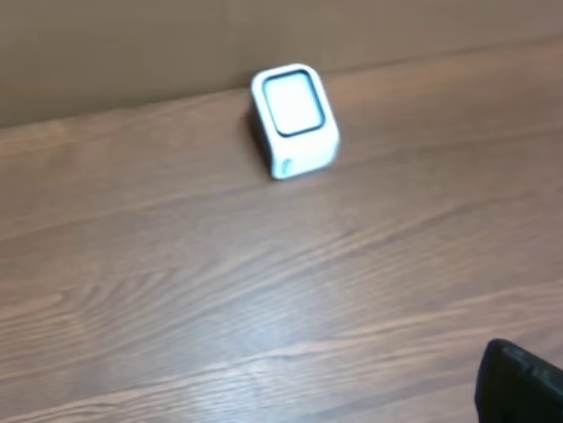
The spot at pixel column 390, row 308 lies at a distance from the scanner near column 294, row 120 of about 10.1 in.
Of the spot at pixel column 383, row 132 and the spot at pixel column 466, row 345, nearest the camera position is the spot at pixel column 466, row 345.
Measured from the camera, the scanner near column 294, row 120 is 24.1 in away.
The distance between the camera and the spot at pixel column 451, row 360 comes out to 22.8 in.
